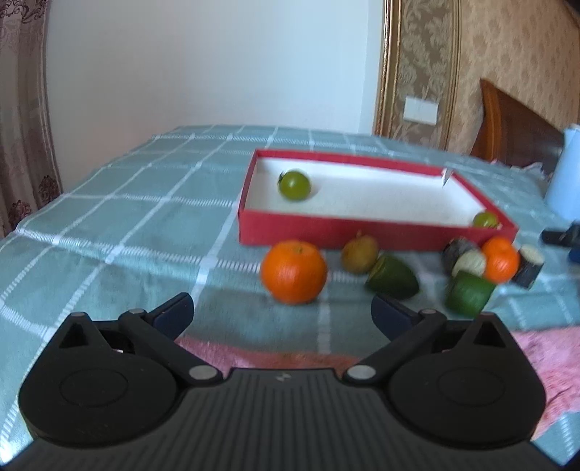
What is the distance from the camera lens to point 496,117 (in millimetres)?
904

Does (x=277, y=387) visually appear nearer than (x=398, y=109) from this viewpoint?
Yes

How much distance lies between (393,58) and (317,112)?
1.176 ft

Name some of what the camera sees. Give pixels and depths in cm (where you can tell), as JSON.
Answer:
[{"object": "teal checked tablecloth", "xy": [109, 217], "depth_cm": 25.9}, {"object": "gilded frame moulding", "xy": [390, 65], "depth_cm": 77.1}, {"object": "white wall switch plate", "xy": [421, 109], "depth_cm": 89.1}, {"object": "patterned curtain", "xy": [22, 109]}]

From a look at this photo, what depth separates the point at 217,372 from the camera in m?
0.06

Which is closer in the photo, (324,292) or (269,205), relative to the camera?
(324,292)

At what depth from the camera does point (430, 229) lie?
0.710 feet

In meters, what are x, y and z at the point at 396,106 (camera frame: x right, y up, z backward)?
(0.419, 0.457, -0.864)

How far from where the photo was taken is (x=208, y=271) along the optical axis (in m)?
0.20

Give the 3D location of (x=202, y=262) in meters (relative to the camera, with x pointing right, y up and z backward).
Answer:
(-0.065, -0.026, -0.210)

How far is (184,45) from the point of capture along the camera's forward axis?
696mm

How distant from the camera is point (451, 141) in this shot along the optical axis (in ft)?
3.46

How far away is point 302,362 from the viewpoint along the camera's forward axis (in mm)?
127

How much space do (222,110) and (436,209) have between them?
764 mm

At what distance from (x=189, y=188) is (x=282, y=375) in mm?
308

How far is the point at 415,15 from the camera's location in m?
0.68

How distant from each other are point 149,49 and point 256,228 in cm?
86.2

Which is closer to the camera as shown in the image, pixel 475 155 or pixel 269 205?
pixel 269 205
